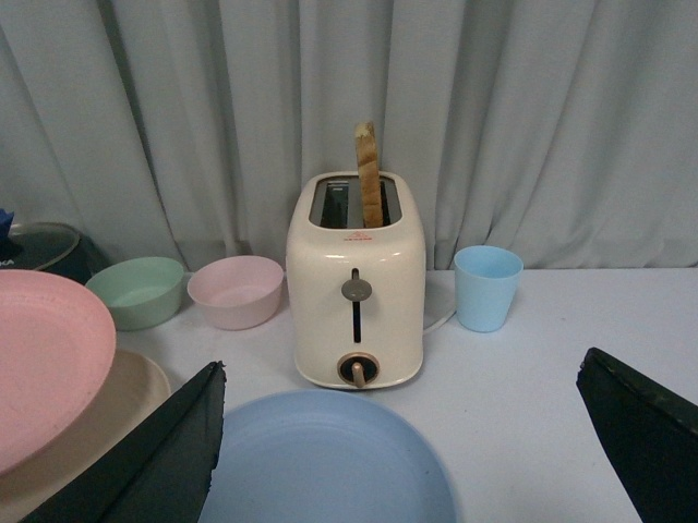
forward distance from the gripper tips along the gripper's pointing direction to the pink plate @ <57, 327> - 24.5cm
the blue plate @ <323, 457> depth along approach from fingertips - 15.8cm
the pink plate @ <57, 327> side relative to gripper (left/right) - left
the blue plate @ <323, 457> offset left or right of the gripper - left: 3.0cm
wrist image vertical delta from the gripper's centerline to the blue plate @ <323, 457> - down: 25.0cm
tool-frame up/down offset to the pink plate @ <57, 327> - down: 18.2cm
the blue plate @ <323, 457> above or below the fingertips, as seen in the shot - below
